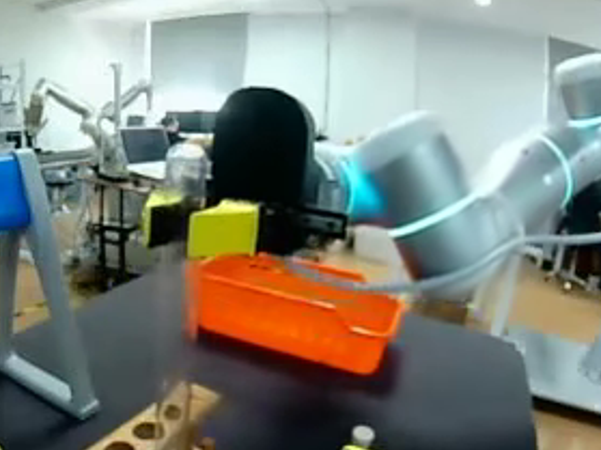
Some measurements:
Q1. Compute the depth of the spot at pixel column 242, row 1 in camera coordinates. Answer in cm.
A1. 494.0

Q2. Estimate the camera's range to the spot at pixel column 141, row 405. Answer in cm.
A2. 44.1

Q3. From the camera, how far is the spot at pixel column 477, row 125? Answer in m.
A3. 4.816

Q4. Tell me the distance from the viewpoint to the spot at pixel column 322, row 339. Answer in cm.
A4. 58.0

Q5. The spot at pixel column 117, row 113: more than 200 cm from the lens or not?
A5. Yes.

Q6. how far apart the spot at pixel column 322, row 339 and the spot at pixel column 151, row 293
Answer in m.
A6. 0.321

